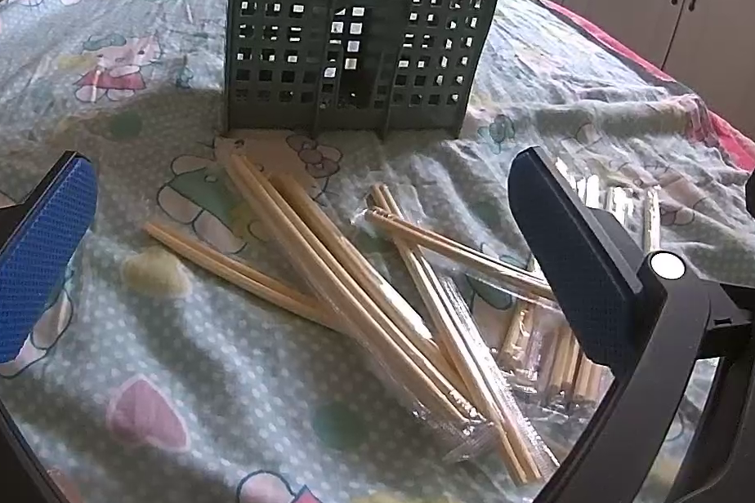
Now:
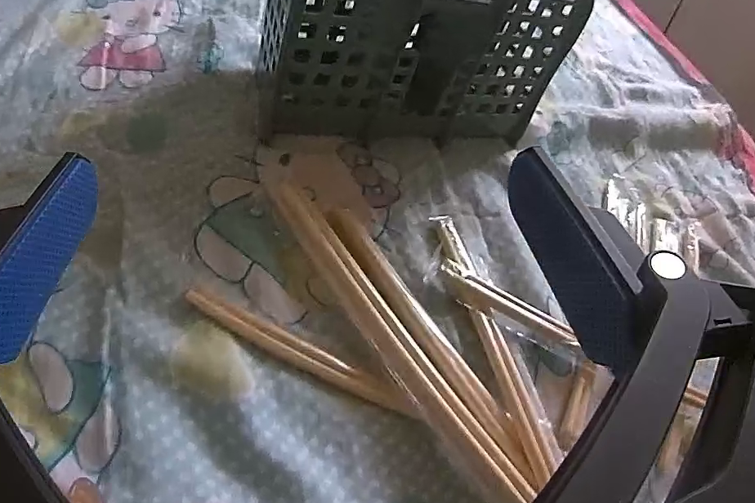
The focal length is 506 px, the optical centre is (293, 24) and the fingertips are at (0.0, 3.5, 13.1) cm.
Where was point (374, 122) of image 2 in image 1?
[317, 115]
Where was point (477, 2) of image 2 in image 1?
[398, 8]
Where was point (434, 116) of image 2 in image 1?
[370, 108]
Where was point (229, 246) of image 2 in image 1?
[185, 199]
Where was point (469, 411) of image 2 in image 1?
[401, 333]
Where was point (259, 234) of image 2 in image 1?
[212, 193]
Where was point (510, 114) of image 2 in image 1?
[445, 105]
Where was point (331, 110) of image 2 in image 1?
[277, 104]
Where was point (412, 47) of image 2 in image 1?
[336, 43]
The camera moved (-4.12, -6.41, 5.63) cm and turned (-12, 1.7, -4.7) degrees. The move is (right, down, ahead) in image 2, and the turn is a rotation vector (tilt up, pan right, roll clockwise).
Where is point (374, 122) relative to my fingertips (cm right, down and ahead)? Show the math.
In image 1: (317, 115)
Lens distortion: small
With the camera's turn undone = (317, 115) rotated by (12, -1.7, 4.7) degrees = (299, 9)
Shift in y = 9 - 122 = -113 px
Pixels from centre = 9 - 24 = -15 px
Depth = (focal length * move down - pixels from centre * move ahead) / shift = (506 * (-6.41) - (-15) * 5.63) / (-113) = (-3243.46 - (-84.45)) / (-113) = -3159.01 / (-113) = 28.0 cm
Right of the camera ~ 4.6 cm
Down from the camera ~ 5.6 cm
Offset = (right, down, depth) - fingertips = (4.6, 5.6, 28.0) - (0.0, 3.5, 13.1) = (4.6, 2.1, 14.9) cm
Between the fingers? no
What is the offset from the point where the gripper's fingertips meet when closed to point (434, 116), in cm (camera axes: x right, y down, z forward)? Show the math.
In image 1: (370, 108)
Lens distortion: small
With the camera's turn undone = (370, 108) rotated by (12, -1.7, 4.7) degrees = (351, 7)
Shift in y = 7 - 116 = -109 px
Pixels from centre = 7 - 24 = -17 px
Depth = (focal length * move down - pixels from centre * move ahead) / shift = (506 * (-6.41) - (-17) * 5.63) / (-109) = (-3243.46 - (-95.71)) / (-109) = -3147.75 / (-109) = 28.9 cm
Right of the camera ~ 8.4 cm
Down from the camera ~ 5.5 cm
Offset = (right, down, depth) - fingertips = (8.4, 5.5, 28.9) - (0.0, 3.5, 13.1) = (8.4, 2.0, 15.8) cm
Between the fingers? no
